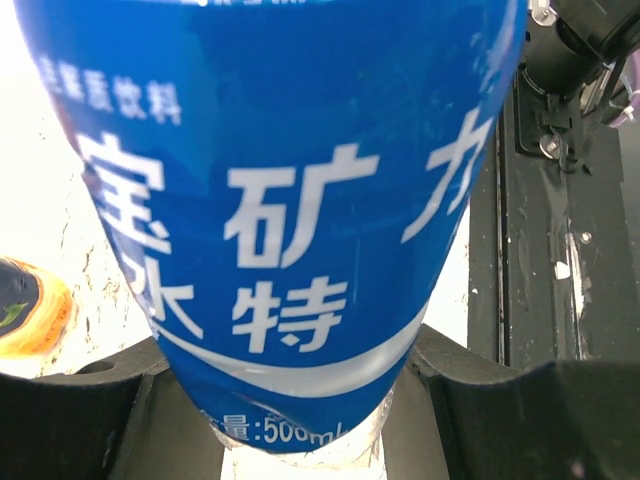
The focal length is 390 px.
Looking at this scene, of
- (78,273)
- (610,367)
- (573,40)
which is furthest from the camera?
(573,40)

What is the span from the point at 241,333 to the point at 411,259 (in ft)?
0.097

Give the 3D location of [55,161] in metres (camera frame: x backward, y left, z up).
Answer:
(-0.338, 0.233, 0.073)

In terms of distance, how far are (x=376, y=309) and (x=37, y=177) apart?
0.374 m

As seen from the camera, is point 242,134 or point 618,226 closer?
point 242,134

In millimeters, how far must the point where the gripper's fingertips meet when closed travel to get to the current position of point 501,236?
282

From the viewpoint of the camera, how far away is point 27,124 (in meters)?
0.346

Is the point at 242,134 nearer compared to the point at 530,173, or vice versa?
the point at 242,134

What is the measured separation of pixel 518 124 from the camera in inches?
16.00

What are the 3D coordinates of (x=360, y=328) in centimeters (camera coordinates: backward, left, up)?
(-6.6, -0.6, -1.4)

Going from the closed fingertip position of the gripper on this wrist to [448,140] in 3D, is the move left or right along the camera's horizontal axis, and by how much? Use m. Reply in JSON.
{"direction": "right", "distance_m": 0.023}

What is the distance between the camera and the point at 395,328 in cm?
7.0

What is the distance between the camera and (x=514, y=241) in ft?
1.199

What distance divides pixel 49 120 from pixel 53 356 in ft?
0.690

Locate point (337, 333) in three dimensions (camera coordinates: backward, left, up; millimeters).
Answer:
(-65, -2, -15)

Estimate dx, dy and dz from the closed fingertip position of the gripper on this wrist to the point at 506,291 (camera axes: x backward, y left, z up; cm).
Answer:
(-20.2, -17.2, -2.3)

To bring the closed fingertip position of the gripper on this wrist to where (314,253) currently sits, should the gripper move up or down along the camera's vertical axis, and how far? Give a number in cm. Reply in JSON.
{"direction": "up", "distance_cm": 1.8}

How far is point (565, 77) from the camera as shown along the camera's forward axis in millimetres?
392

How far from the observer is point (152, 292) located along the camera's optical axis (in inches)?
2.41

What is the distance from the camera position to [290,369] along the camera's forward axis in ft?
0.223

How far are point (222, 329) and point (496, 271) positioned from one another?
343mm

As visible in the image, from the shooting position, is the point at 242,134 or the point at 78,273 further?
the point at 78,273

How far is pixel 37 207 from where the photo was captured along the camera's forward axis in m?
0.323

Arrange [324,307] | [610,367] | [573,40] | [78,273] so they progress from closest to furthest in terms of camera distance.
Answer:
[610,367] < [324,307] < [78,273] < [573,40]

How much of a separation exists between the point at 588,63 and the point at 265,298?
1.468 ft

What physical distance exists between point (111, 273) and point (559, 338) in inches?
15.00

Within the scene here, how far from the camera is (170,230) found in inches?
2.06
